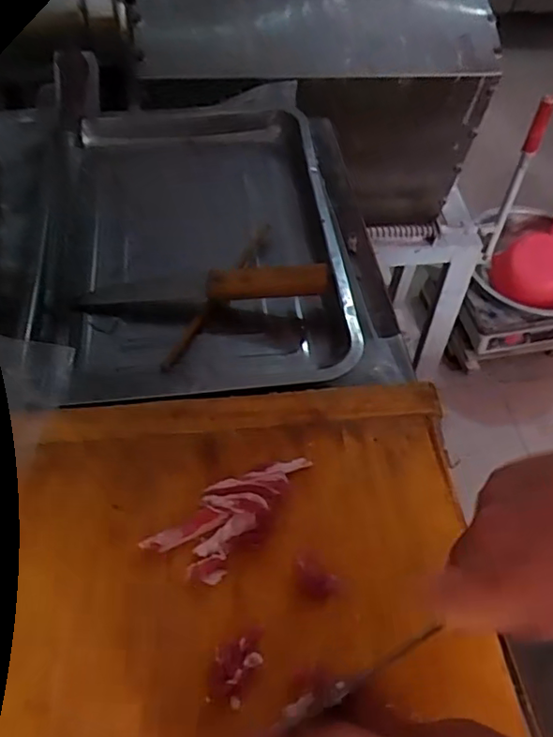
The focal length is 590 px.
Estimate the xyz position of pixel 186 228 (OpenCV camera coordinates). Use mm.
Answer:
(-93, -146, 617)

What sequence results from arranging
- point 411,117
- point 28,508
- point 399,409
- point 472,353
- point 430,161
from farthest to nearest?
point 472,353 > point 430,161 > point 411,117 > point 399,409 > point 28,508

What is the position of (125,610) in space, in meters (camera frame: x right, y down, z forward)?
(-0.092, 0.148, 0.361)

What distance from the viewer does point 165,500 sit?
1.350 feet

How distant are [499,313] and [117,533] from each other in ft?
4.225

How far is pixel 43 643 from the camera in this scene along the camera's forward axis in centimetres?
34.8

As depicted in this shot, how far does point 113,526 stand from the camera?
0.399 meters

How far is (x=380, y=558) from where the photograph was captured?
38.6cm

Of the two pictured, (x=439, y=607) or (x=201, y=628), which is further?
(x=201, y=628)

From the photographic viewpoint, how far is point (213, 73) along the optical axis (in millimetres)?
780

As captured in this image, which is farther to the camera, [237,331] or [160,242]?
[160,242]

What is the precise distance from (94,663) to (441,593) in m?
0.207

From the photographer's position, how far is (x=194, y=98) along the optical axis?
2.615 feet

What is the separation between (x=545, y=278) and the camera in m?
1.457

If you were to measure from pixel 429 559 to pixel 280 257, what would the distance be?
1.121ft

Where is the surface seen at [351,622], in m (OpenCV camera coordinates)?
(0.046, 0.155, 0.361)

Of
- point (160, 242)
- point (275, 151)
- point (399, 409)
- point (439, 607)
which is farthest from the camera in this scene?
point (275, 151)

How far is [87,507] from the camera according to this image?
1.325ft

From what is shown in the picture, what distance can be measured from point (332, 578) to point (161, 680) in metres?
0.118

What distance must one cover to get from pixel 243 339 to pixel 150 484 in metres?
0.171

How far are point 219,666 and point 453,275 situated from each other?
966 mm

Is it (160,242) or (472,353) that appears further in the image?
(472,353)

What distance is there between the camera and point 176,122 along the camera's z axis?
0.686 meters
